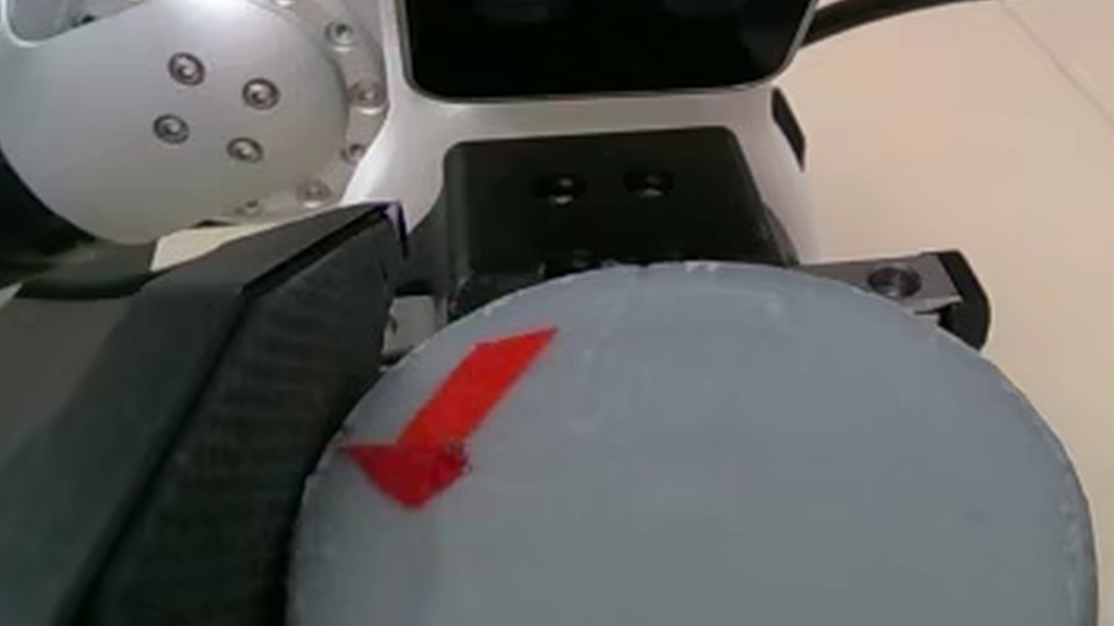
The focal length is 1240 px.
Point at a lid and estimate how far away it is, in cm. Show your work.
Location: (703, 605)
Endpoints: (291, 583), (1093, 583)
Size in the image = 1093 - 291 = 802 px
Physical size ≈ 4.7 cm
Depth = focal length * physical size / size in the image = 1240 * 4.7 / 802 = 7.3 cm
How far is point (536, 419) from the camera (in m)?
0.08
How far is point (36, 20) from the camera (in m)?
0.22
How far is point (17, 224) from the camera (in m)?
0.23
